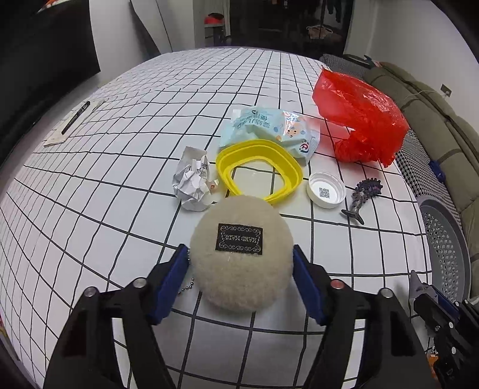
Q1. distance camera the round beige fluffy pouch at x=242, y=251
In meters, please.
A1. 0.092 m

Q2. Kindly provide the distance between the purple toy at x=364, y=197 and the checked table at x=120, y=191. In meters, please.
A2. 0.250 m

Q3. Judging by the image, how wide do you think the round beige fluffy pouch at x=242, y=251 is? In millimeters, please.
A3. 59 mm

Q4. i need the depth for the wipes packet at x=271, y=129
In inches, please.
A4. 7.1 in

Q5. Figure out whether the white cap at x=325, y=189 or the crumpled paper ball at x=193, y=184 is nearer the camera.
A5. the crumpled paper ball

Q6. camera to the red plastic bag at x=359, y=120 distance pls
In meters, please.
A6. 0.153 m

